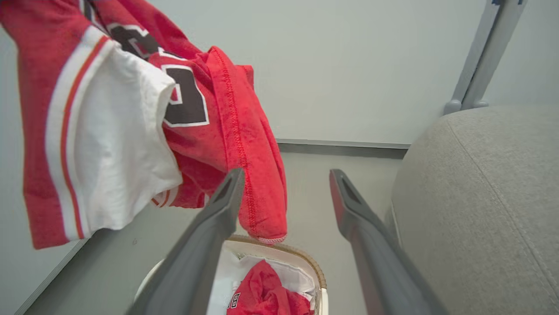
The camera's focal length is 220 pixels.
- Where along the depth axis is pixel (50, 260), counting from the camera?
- about 468 mm
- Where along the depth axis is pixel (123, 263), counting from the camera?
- about 564 mm
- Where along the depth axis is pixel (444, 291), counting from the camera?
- about 247 mm
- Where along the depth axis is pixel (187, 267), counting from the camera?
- about 61 mm
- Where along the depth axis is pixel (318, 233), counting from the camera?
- about 568 mm
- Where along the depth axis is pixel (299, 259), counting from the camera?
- about 388 mm
